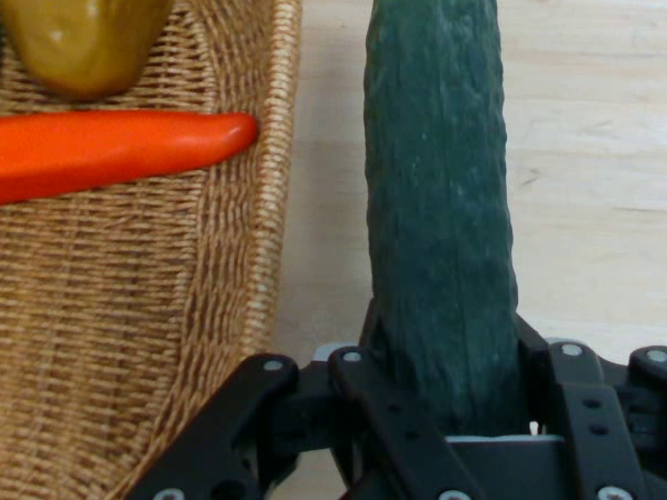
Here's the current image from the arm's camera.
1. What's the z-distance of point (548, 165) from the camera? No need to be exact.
29 centimetres
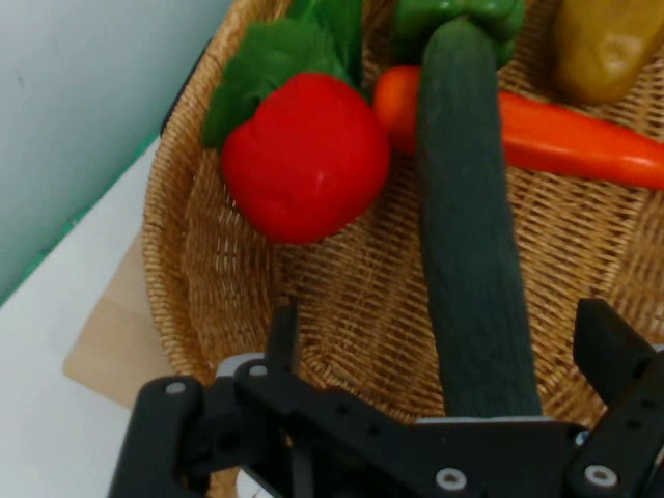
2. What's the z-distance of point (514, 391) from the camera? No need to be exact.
23 centimetres
